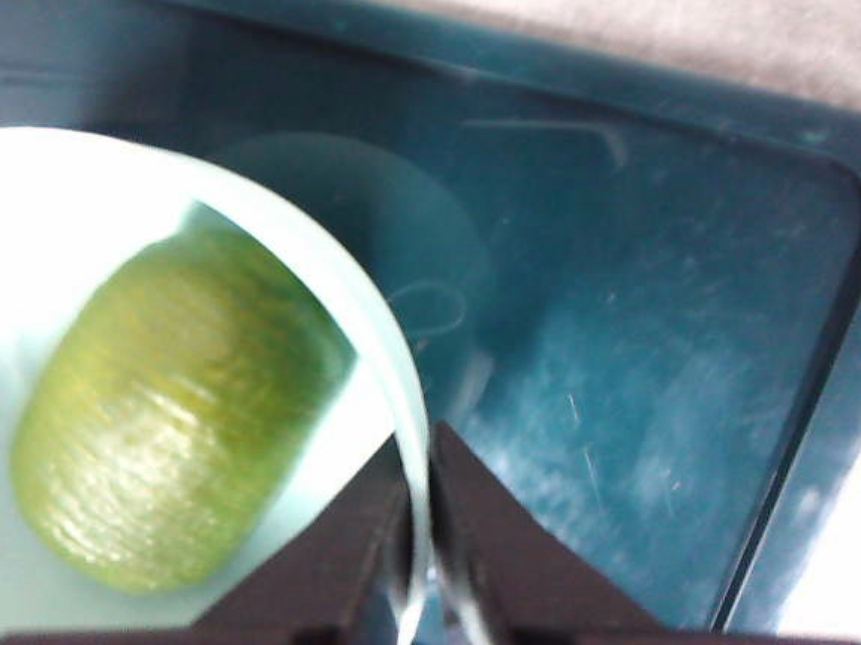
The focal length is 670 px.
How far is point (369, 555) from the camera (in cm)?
7.9
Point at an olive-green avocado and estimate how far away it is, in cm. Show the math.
Position in the image: (175, 413)
Opposite edges: (63, 336), (282, 482)
Size in pixels = √((282 − 63)² + (482 − 336)²) = 263 px
Real size ≈ 5.0 cm
Depth = focal length × real size / size in pixels = 670 × 5.0 / 263 = 12.7 cm
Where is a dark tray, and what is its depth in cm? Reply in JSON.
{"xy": [647, 301], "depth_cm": 14.9}
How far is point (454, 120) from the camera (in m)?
0.148
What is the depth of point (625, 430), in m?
0.156
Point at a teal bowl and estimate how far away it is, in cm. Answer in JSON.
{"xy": [17, 228], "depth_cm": 13.1}
